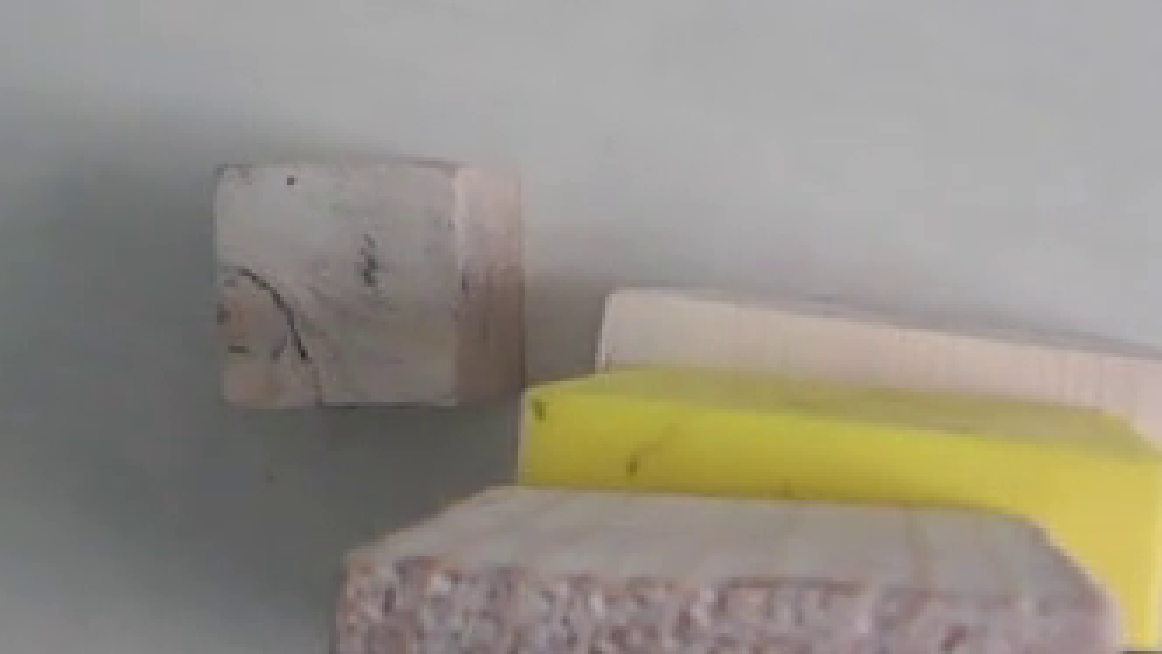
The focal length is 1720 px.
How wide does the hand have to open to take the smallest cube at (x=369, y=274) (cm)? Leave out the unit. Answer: 5.0
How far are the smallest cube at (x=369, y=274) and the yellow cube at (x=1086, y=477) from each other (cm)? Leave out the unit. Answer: 15.0
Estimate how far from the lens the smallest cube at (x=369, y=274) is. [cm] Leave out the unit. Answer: 27.5
